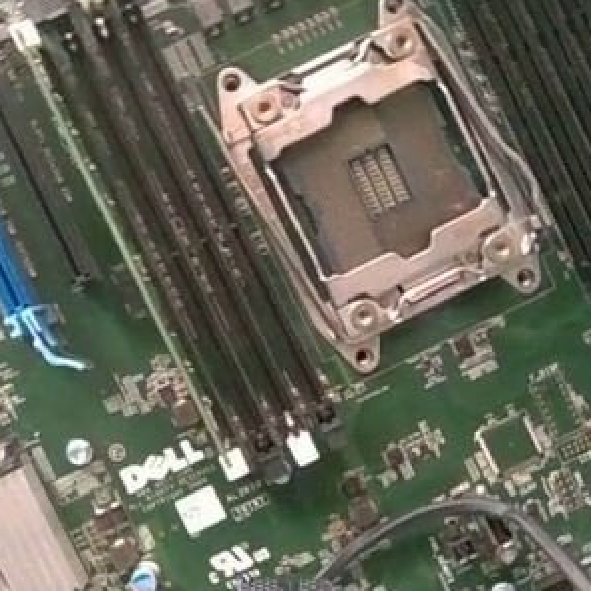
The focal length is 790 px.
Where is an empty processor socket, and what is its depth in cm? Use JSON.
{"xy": [382, 183], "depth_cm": 24.6}
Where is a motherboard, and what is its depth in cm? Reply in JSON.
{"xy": [210, 483], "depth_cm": 25.0}
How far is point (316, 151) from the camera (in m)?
0.244
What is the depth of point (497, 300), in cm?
24.9
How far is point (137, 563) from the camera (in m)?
0.250
